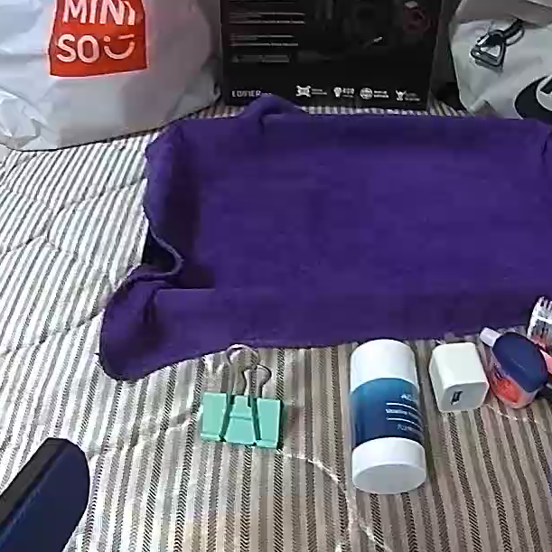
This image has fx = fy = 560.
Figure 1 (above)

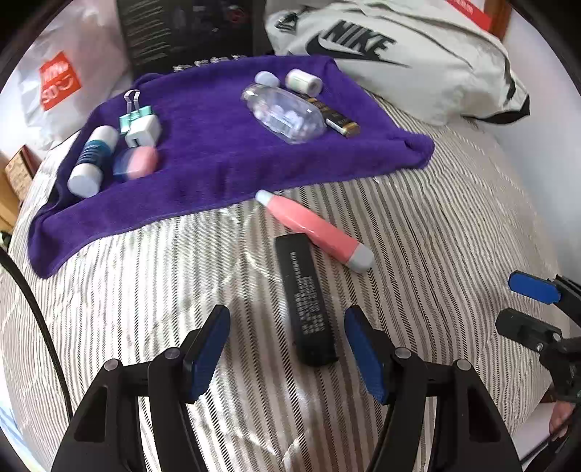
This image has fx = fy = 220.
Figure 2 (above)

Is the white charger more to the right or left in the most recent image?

left

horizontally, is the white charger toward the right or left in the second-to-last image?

right

